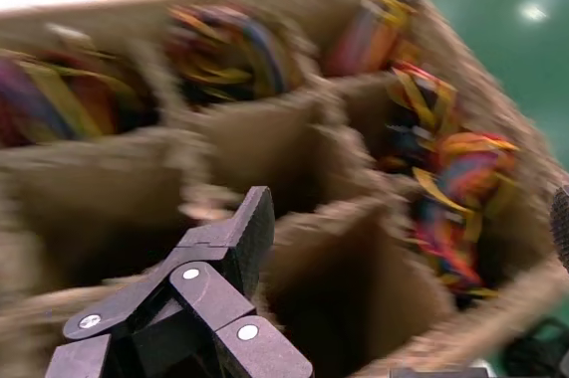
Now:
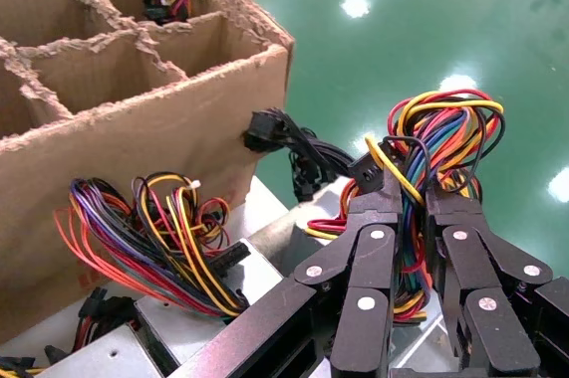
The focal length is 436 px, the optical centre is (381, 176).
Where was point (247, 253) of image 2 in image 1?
out of view
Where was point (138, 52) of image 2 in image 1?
[383, 219]
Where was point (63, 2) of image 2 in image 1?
[299, 129]
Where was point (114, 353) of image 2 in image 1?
out of view
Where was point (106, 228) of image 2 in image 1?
out of view
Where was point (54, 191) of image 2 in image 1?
out of view
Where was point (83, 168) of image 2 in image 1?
out of view
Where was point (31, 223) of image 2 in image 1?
out of view
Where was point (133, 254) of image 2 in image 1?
out of view
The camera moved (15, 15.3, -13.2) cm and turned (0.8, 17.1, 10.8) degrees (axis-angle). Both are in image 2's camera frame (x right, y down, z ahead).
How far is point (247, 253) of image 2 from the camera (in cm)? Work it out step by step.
Same point in image 1: out of view, so can't triangulate
Estimated depth ≈ 31.2 cm
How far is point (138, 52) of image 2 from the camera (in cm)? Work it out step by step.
Same point in image 1: (383, 219)
Lens distortion: small
With the camera's turn undone = (383, 219) rotated by (-0.8, -17.1, -10.8) degrees = (259, 239)
Parallax in y = 239 - 52 = 187 px
Pixels from centre = 239 - 176 = 63 px
Depth = (focal length * move down - pixels from centre * move ahead) / parallax = (436 * 15.3 - 63 * (-13.2)) / 187 = (6670.8 - (-831.6)) / 187 = 7502.4 / 187 = 40.1 cm
